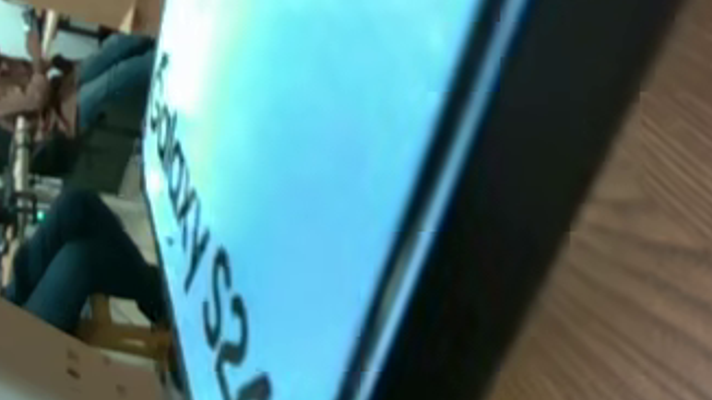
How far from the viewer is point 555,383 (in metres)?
0.346

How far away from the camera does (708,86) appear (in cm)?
31.2

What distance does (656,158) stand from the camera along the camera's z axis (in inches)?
12.83

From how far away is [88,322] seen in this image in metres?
1.870

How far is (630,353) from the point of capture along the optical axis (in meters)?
0.318

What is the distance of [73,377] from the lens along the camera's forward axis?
29.7 cm

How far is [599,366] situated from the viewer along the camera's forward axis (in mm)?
328

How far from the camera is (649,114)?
1.089 ft

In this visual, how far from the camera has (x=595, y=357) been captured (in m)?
0.331
